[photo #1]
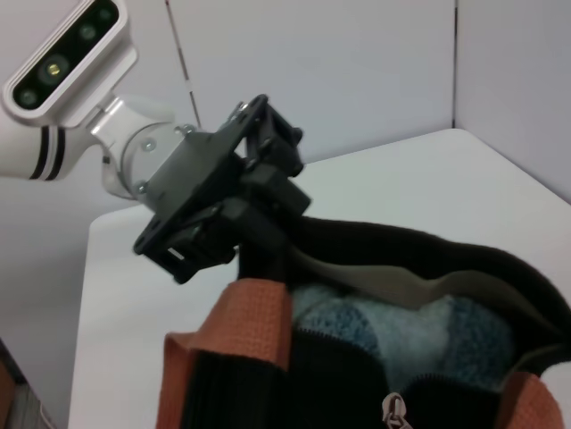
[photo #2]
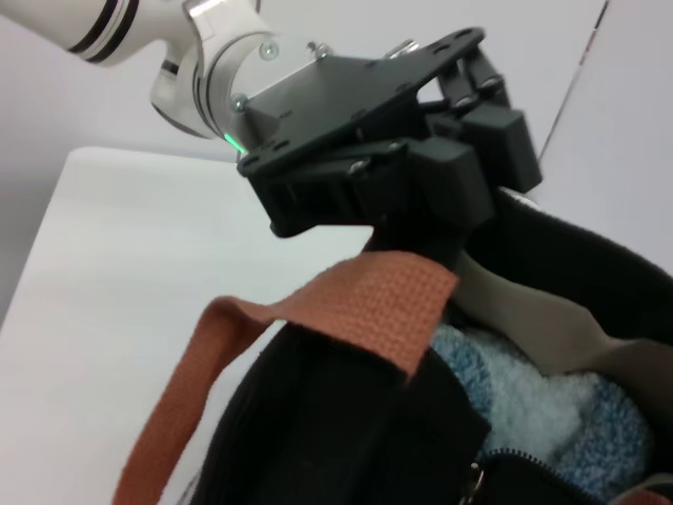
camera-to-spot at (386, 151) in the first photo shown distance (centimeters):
85.3
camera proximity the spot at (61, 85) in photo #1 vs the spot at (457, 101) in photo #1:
spot at (61, 85) in photo #1
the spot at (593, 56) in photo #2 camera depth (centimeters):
78.3
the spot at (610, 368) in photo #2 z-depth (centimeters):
21.7
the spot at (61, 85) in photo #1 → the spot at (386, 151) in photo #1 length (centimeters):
62.0
